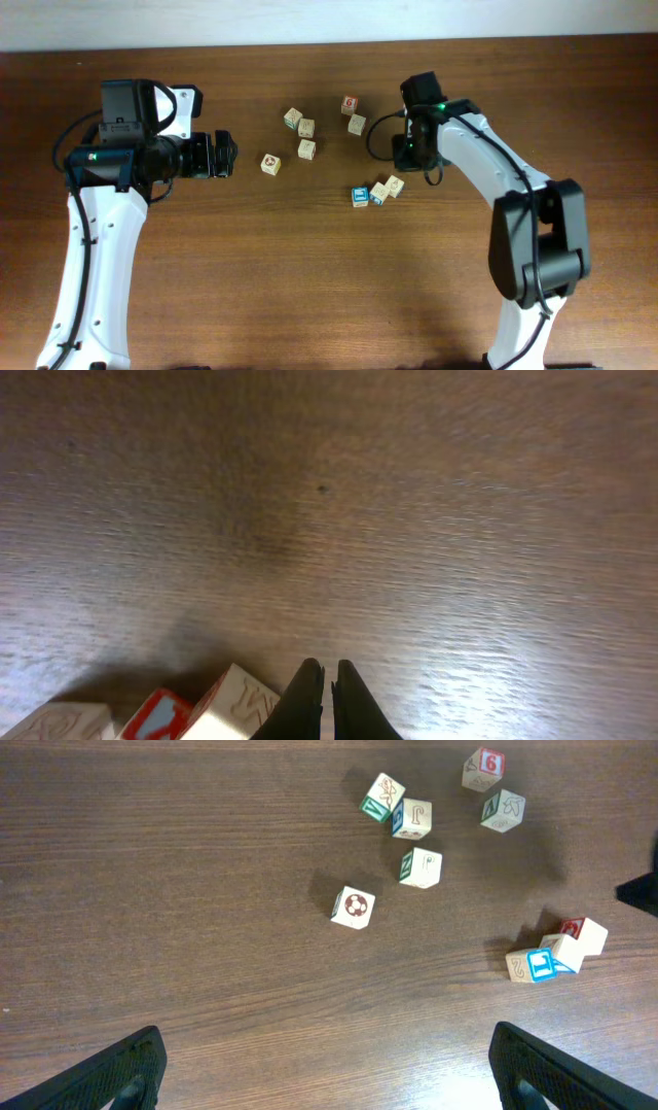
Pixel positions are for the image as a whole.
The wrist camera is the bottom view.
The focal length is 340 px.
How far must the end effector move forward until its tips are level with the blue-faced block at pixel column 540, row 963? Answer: 211 mm
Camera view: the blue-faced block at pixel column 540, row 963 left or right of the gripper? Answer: Right
